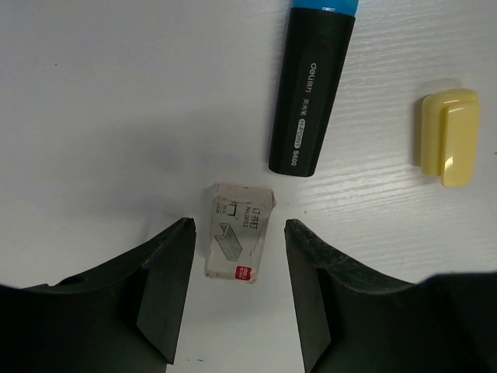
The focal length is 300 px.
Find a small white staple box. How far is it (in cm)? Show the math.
Position in the image: (237, 231)
Edge pixels: (229, 279), (242, 186)
Size in the image = sqrt((242 - 229)^2 + (279 - 186)^2) = 94 px
Real size: about 5.2 cm
Distance = focal length * real size / size in the image = 300 * 5.2 / 94 = 16.6 cm
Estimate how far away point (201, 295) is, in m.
0.194
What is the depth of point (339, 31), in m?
0.124
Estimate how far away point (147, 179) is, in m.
0.164
